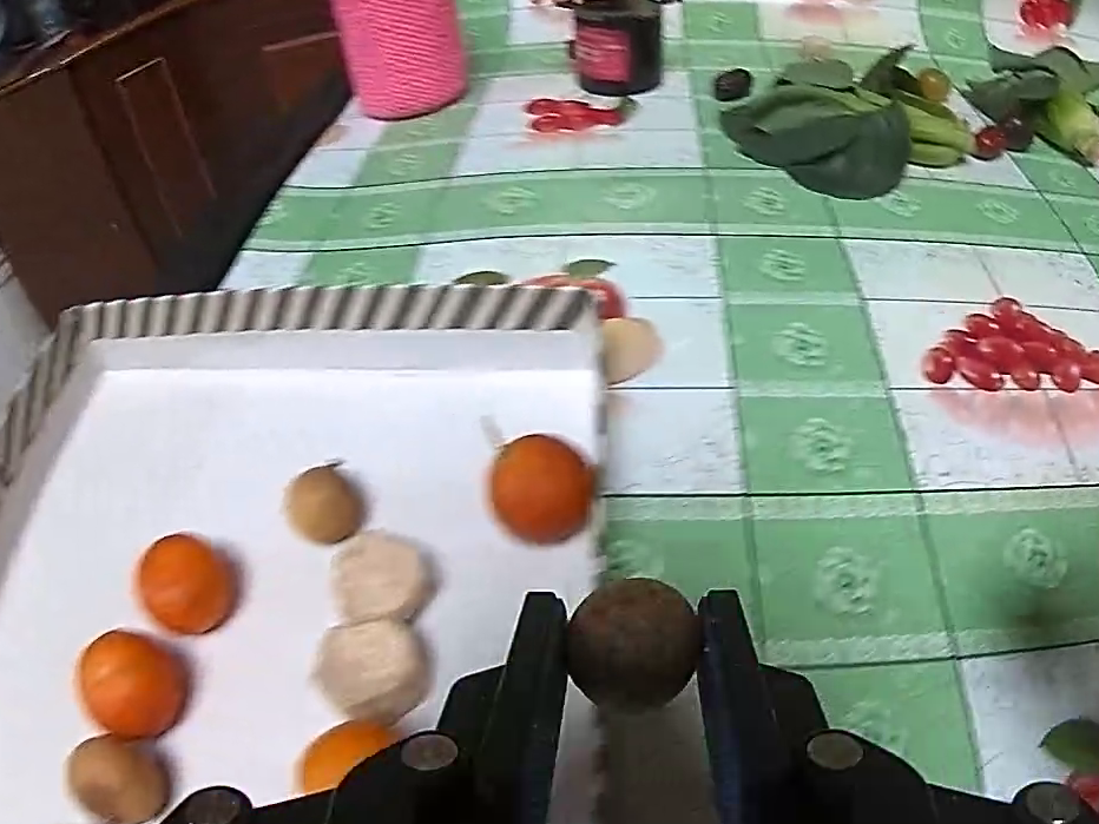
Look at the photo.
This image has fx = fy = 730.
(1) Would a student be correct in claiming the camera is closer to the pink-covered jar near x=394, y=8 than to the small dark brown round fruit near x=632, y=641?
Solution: no
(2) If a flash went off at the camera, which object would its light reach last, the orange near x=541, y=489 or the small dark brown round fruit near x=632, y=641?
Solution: the orange
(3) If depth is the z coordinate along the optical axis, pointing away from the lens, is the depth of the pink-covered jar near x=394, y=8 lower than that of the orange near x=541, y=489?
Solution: no
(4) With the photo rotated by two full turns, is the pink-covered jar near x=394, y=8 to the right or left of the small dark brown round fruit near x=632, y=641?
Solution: left
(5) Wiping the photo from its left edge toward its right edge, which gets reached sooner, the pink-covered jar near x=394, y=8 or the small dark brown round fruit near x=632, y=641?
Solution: the pink-covered jar
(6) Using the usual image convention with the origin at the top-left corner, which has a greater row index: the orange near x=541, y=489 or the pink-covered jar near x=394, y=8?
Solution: the orange
